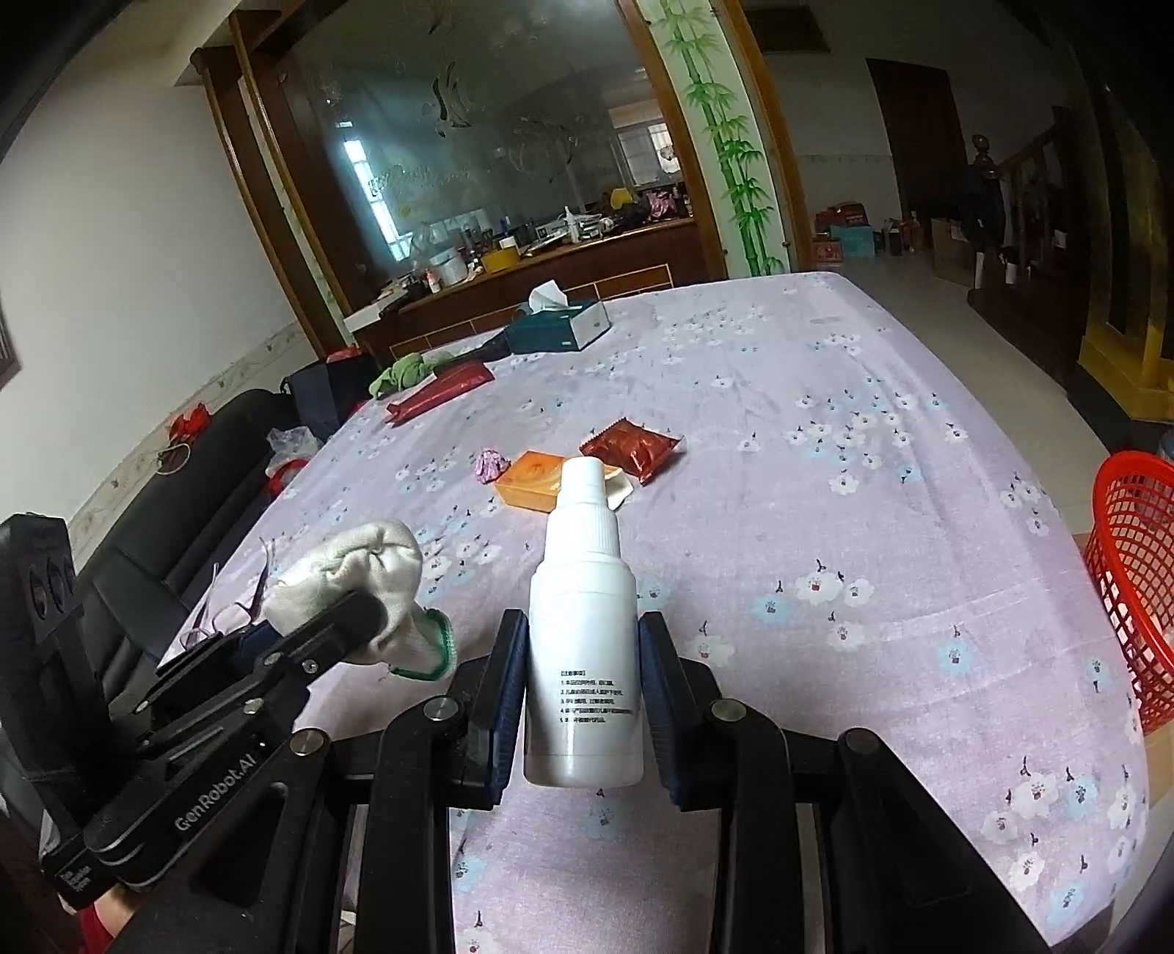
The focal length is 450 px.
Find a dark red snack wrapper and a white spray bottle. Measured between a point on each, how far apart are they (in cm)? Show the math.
Dark red snack wrapper: at (633, 448), depth: about 33.6 cm
White spray bottle: at (585, 733), depth: about 9.3 cm
Difference in the image plane: about 10.3 cm
Depth difference = 33.6 - 9.3 = 24.3 cm
Distance = sqrt(difference in the image plane^2 + depth difference^2) = sqrt(10.3^2 + 24.3^2) = 26.4 cm
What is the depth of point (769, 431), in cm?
34.1
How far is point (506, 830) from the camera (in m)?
0.17
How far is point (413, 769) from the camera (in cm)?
6.1
